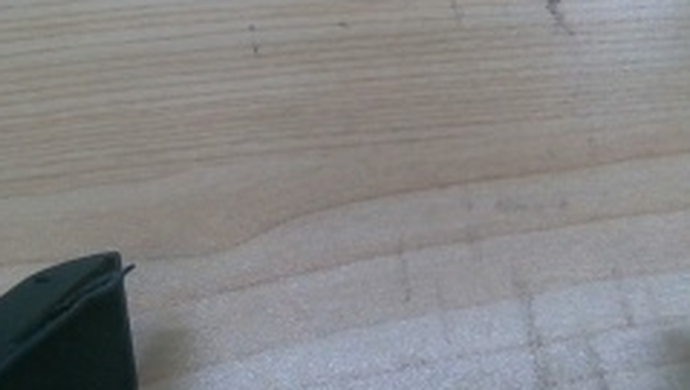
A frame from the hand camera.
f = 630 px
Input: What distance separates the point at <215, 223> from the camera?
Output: 11.9 centimetres
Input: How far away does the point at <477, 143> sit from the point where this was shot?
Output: 12.5 centimetres
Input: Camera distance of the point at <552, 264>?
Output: 11.2 centimetres
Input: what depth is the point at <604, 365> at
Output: 10.3 centimetres
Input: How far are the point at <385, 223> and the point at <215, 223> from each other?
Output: 3.2 centimetres
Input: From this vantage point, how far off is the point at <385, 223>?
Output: 11.7 centimetres
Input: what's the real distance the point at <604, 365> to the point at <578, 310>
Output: 1.0 centimetres
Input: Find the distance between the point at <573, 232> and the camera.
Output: 11.5 centimetres
